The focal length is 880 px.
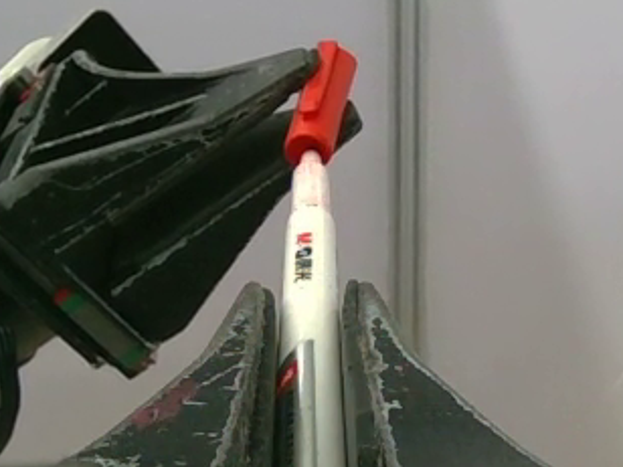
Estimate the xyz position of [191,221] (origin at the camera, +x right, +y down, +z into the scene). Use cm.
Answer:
(-3.1, -0.3, 23.0)

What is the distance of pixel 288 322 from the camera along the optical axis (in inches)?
5.05

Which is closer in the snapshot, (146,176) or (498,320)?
(146,176)

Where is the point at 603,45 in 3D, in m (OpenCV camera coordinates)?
(0.269, -0.173, 0.787)

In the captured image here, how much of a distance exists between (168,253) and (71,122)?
63 mm

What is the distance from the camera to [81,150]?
0.236 m

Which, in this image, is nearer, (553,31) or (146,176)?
(146,176)

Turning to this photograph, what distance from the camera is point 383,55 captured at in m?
0.945

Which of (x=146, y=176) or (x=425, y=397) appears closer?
(x=425, y=397)

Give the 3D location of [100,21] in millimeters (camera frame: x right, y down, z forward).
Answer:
(-81, -81, 333)

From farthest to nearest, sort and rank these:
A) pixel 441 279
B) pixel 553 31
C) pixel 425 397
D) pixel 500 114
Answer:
1. pixel 441 279
2. pixel 500 114
3. pixel 553 31
4. pixel 425 397

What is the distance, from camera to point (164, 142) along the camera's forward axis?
21.3 cm

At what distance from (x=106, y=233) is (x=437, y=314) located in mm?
789

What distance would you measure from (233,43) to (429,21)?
9.37 inches

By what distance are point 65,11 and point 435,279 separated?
49.0 centimetres

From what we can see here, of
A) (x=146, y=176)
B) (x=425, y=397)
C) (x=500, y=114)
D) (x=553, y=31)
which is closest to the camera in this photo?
(x=425, y=397)

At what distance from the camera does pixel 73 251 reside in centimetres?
22.5

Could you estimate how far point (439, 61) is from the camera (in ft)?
3.063

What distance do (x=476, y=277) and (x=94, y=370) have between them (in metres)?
0.406

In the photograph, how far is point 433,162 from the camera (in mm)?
959

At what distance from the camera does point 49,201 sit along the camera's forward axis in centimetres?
21.8

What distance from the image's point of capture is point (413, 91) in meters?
0.959
